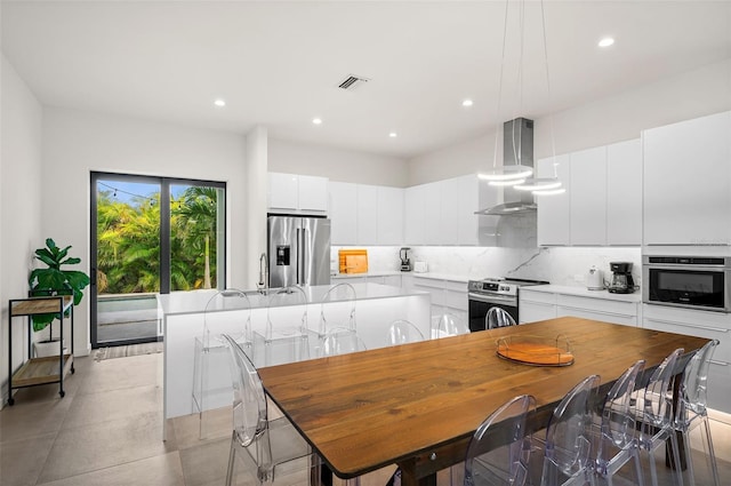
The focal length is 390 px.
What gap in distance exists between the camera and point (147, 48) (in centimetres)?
326

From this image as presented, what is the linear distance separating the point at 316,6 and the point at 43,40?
230 centimetres

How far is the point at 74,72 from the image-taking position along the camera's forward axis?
3732mm

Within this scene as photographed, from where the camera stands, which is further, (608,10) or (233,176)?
(233,176)

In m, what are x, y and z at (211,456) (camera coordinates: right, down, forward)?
(-1.01, 1.40, 2.58)

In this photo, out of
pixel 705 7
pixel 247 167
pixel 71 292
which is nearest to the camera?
pixel 705 7

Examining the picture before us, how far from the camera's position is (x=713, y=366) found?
3.11 meters

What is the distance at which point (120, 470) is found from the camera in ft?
7.97

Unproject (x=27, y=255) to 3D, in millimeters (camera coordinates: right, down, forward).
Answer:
(-3472, 129, 4035)

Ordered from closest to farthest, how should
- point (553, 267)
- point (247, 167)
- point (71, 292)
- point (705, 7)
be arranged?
point (705, 7)
point (71, 292)
point (553, 267)
point (247, 167)

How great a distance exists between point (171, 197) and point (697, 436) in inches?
242

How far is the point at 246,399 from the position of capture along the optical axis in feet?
6.08

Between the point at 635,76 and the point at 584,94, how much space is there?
52 centimetres

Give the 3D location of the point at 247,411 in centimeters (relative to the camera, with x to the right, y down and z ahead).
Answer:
(-56, 79, 185)

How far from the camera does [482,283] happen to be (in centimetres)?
500

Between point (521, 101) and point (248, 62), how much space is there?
9.64 feet

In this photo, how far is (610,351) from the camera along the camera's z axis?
224 centimetres

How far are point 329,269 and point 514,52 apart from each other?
11.9 feet

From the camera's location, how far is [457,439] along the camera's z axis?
1.26 metres

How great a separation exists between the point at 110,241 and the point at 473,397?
5.30 m

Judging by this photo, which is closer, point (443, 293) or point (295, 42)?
point (295, 42)

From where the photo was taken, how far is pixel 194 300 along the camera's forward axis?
3.37 meters
